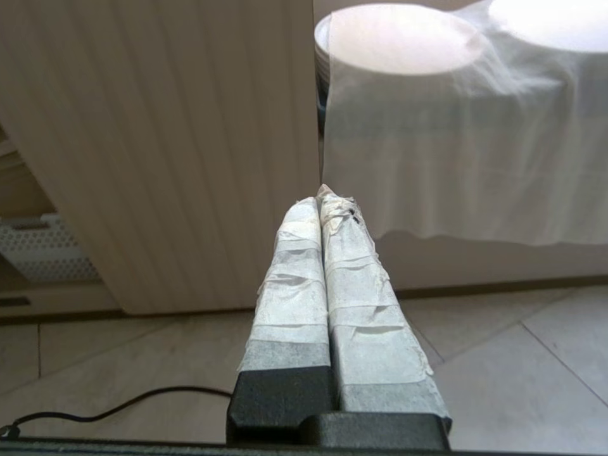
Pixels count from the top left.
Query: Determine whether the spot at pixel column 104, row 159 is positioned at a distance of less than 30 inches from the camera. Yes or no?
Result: yes
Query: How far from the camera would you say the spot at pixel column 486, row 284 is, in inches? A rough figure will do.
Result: Looks like 32 inches.
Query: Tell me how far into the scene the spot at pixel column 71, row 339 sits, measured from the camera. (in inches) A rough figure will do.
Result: Approximately 33 inches.
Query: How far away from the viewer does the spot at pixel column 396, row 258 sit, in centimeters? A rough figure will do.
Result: I'd say 74 centimeters.
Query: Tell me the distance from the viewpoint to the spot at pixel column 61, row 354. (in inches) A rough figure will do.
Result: It's roughly 32 inches from the lens.
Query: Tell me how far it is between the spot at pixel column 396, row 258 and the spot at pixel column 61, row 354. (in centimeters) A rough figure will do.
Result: They're about 70 centimeters apart.
